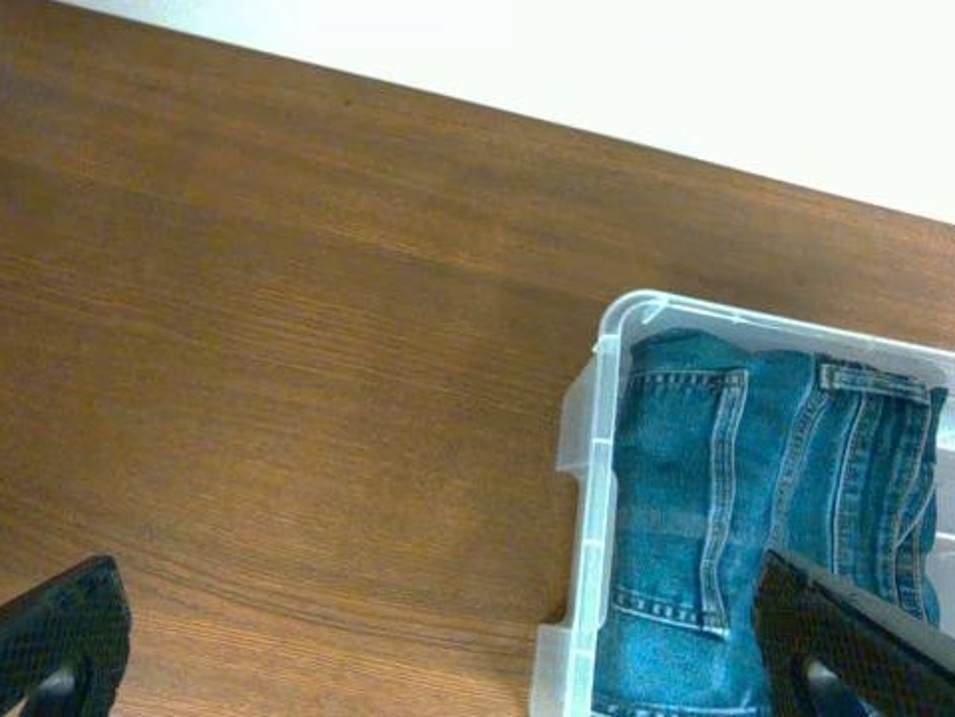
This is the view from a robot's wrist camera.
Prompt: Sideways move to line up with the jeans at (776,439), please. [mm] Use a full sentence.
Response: The left/right gap between the gripper fingers and the jeans at (776,439) measures 185 mm to the right.

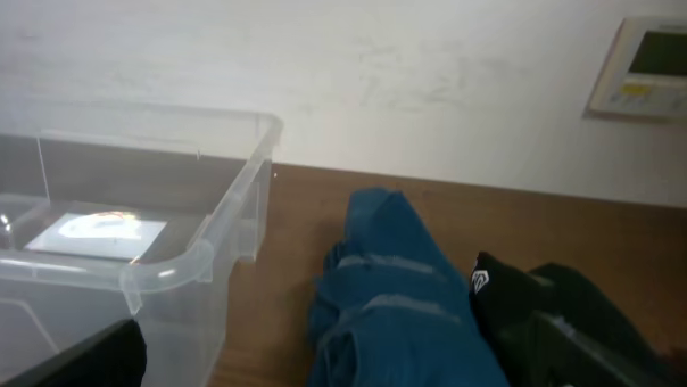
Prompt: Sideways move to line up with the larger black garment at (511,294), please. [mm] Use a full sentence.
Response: The left/right gap between the gripper fingers and the larger black garment at (511,294) measures 157 mm to the right.

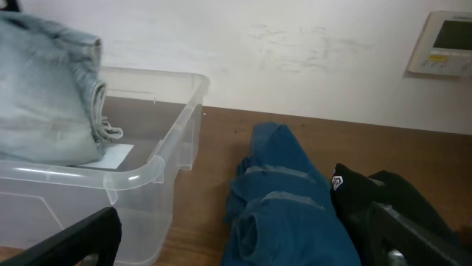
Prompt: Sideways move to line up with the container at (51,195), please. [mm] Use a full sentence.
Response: The left/right gap between the gripper fingers and the container at (51,195) measures 153 mm to the left.

